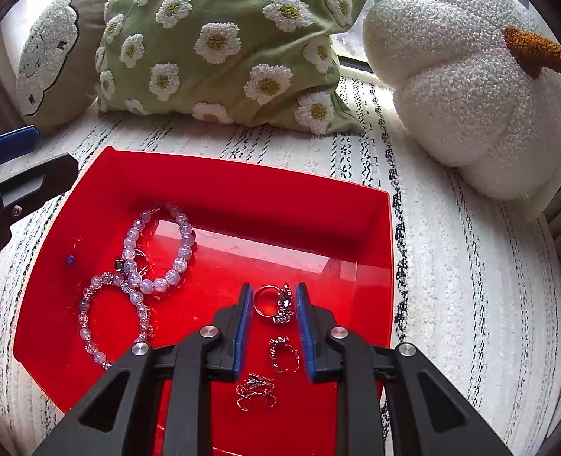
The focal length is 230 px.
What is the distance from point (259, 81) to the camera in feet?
0.583

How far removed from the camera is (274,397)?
0.109 m

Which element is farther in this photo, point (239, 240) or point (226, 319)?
point (239, 240)

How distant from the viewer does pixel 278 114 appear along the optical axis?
0.212m

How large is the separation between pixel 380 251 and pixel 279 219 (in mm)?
72

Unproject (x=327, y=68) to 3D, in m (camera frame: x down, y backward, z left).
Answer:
(-0.166, -0.194, -0.051)

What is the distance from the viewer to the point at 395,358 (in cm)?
6.2

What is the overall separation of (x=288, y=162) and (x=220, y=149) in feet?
0.228

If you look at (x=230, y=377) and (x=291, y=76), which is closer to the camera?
(x=230, y=377)

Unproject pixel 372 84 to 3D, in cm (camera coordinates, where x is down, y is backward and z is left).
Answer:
(-24.8, -31.8, -16.3)

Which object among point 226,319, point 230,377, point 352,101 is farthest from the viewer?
point 352,101

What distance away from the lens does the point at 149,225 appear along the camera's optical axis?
16.4cm

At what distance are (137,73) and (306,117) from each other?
0.207 metres

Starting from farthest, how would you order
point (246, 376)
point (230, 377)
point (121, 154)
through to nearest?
point (121, 154), point (246, 376), point (230, 377)

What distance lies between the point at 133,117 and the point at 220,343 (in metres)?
0.326

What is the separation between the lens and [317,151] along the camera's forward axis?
8.52 inches

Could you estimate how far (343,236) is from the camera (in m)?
0.157

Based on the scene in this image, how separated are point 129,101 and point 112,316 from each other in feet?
0.831

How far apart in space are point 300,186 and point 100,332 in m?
0.177

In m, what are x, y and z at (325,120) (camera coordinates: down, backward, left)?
(-0.113, -0.219, -0.048)

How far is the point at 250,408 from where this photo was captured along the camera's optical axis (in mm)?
106

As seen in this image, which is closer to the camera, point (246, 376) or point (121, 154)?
point (246, 376)

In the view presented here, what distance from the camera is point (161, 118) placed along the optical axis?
24.5cm
